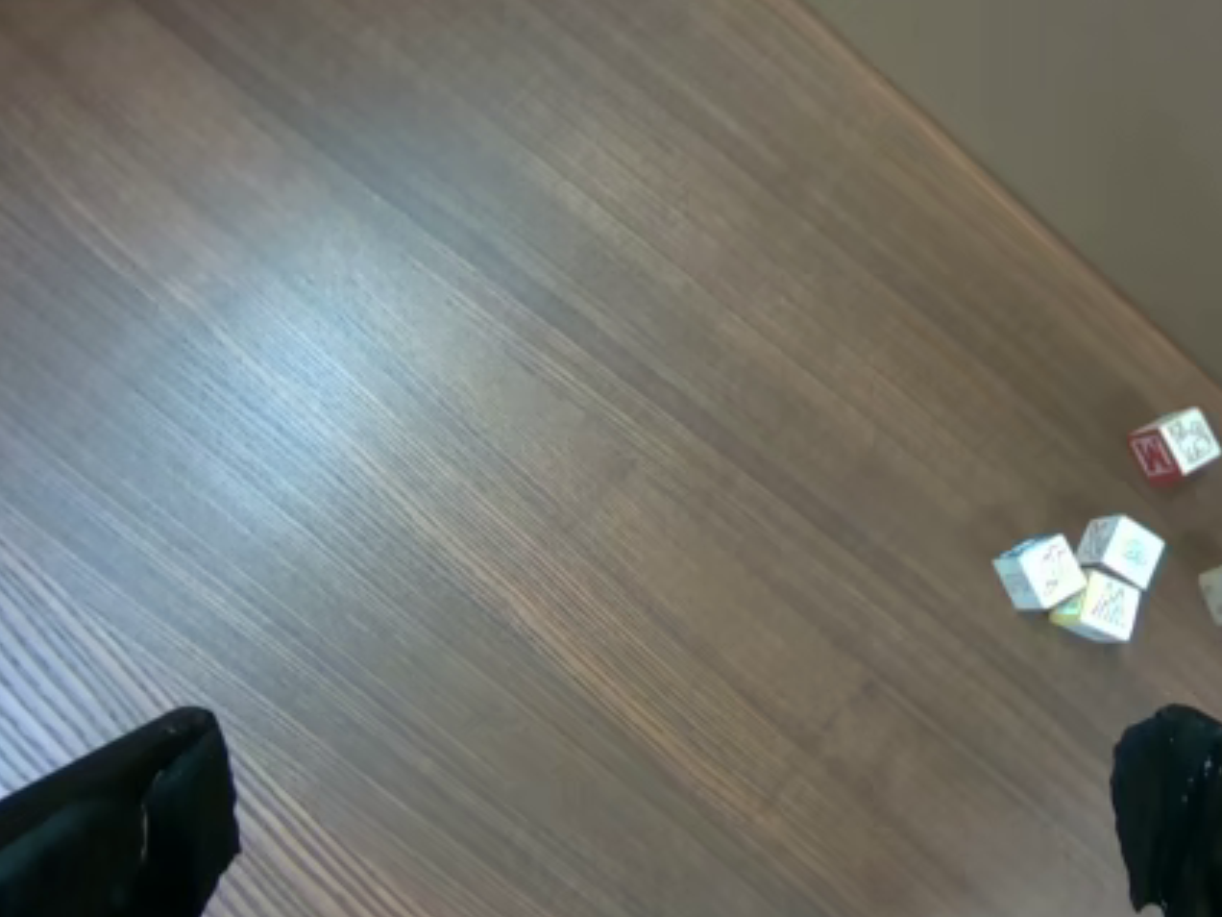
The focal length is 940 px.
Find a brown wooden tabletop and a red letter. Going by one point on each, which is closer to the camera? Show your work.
Brown wooden tabletop: pixel (433, 454), depth: about 46.8 cm
Red letter: pixel (1177, 445), depth: about 52.6 cm
Depths: 46.8 < 52.6
Closer to the camera: brown wooden tabletop
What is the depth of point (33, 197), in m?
0.456
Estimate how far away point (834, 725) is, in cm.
47.9
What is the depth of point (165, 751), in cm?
8.4
